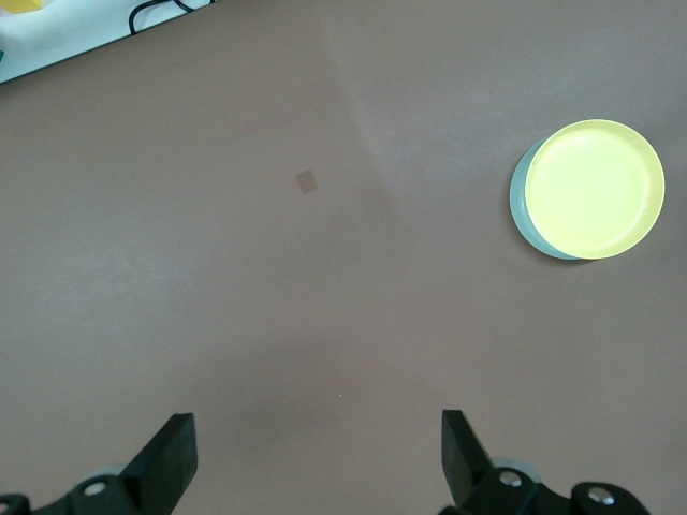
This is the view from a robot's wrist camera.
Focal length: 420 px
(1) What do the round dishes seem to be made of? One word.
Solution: Plastic
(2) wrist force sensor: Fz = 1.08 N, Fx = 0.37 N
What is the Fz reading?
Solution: The Fz reading is 1.08 N.
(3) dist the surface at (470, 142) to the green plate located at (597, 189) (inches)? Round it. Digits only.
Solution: 7
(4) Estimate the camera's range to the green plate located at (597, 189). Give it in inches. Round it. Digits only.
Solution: 22
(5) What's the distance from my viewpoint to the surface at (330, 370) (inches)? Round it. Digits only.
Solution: 24
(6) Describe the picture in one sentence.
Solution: A yellow-green round dish sits on top of a light blue one on a plain grayish-brown surface, with two black gripper fingers at the bottom and part of a white object with a black cord in the top left corner.
